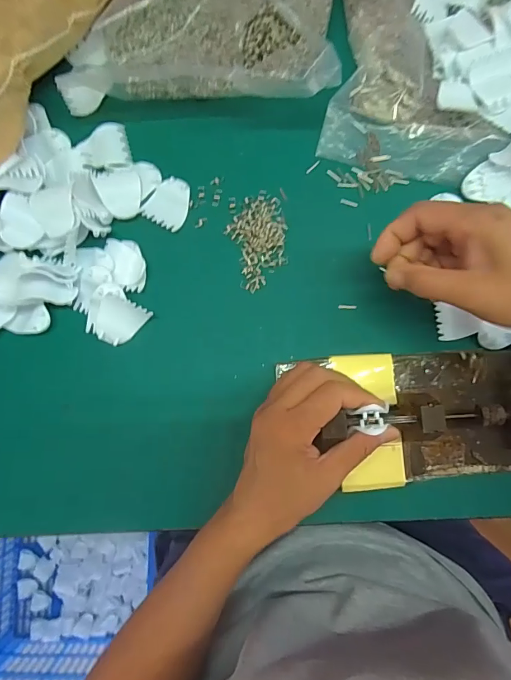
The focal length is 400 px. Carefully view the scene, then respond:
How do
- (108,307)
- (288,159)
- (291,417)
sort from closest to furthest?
(291,417)
(108,307)
(288,159)

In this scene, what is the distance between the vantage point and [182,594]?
28.7 cm

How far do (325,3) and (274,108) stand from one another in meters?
0.097

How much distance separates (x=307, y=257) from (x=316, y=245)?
14 mm

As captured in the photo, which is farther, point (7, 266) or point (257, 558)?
point (257, 558)

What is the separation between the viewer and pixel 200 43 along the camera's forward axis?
0.360 m

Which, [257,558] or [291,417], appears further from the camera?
[257,558]

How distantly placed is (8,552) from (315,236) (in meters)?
1.050

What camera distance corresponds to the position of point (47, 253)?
35.2cm

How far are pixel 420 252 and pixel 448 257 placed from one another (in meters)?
0.022

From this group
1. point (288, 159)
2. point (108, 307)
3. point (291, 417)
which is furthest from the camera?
point (288, 159)

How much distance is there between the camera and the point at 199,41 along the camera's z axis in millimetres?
359

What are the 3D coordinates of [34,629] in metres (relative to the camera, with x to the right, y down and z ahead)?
(-0.515, 0.677, 0.942)

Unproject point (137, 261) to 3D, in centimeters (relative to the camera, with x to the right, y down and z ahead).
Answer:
(-10.2, -6.8, 34.9)

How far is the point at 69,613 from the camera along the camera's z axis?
0.957 meters

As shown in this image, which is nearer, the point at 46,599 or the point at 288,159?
the point at 288,159

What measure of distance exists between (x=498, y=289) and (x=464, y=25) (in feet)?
0.871

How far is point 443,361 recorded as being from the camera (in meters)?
0.337

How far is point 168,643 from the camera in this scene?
280 millimetres

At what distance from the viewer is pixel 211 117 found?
377 mm

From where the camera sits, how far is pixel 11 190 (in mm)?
329

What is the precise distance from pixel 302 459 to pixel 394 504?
0.191 meters

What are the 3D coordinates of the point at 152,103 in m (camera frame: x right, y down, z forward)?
(-0.097, -0.223, 0.380)
